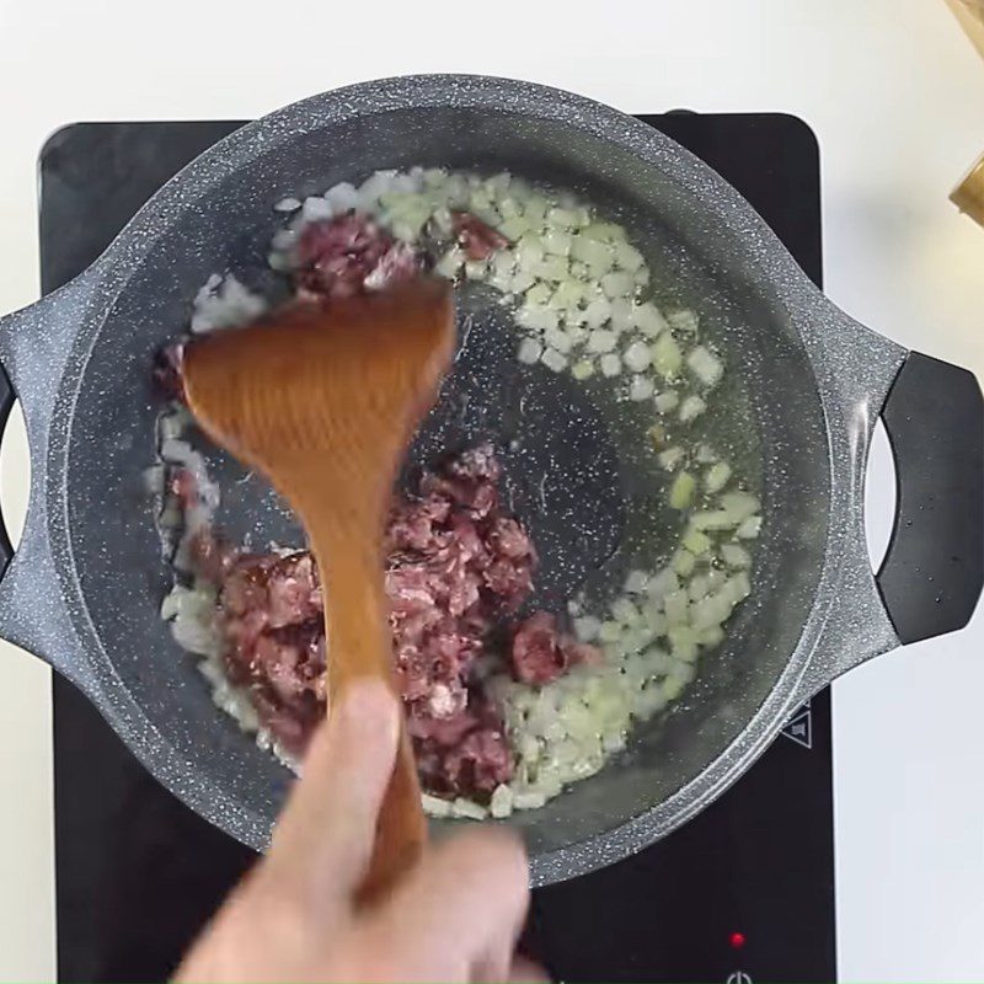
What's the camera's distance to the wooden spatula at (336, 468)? I'd say 25.7 in.
